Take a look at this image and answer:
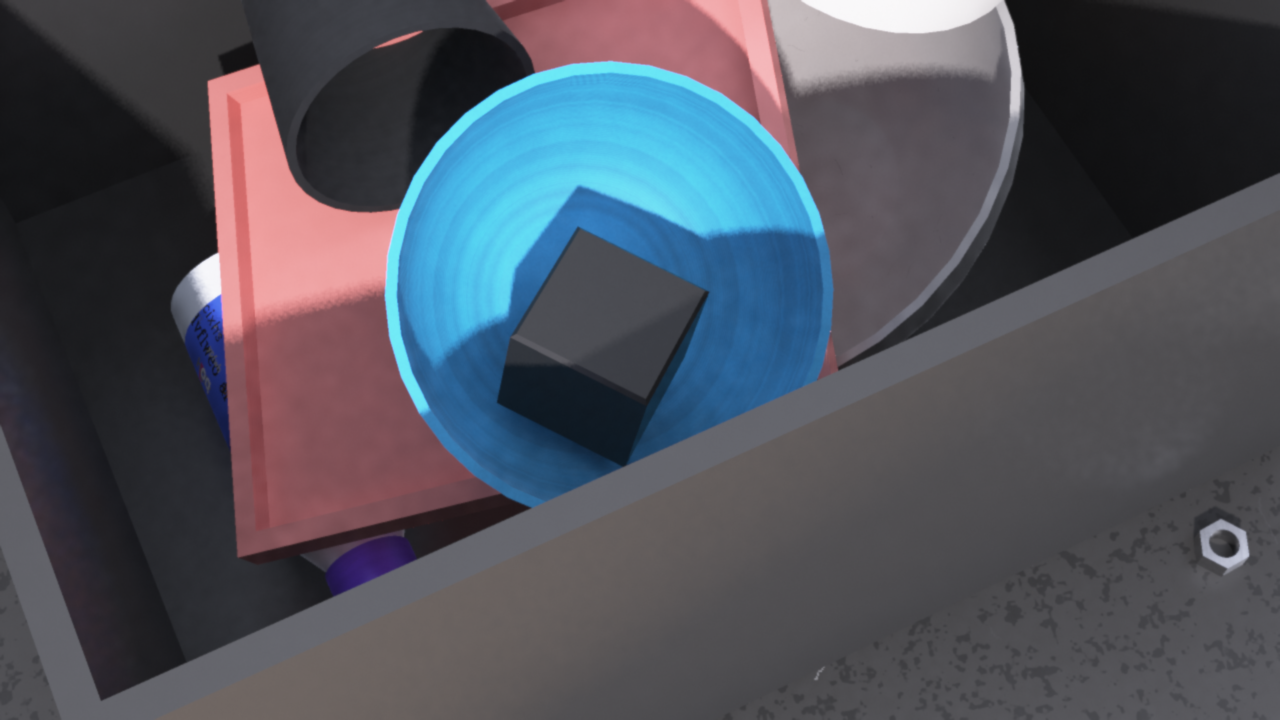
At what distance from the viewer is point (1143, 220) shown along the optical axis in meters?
0.686

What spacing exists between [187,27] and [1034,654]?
0.372m

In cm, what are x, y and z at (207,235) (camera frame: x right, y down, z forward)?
(-16.6, -4.8, 70.1)

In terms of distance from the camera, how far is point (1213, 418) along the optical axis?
0.588 metres

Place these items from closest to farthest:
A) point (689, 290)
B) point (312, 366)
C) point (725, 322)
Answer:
point (689, 290) < point (725, 322) < point (312, 366)

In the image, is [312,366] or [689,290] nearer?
[689,290]

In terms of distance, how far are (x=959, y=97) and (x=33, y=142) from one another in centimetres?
33.5

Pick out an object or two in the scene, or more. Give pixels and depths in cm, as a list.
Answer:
- bowl (634, 192): 54.8 cm
- nut (1229, 537): 64.4 cm

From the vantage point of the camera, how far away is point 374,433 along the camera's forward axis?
589 millimetres

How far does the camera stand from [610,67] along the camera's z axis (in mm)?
504

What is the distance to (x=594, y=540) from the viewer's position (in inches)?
16.70

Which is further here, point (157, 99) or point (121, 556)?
point (157, 99)

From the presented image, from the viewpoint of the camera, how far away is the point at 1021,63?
0.726 meters

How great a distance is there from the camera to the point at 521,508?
649 mm

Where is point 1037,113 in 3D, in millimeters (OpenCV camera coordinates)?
(158, -98, 726)

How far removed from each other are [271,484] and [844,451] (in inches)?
8.81

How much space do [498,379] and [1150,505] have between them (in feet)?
0.829

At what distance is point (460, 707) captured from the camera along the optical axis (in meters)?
0.481
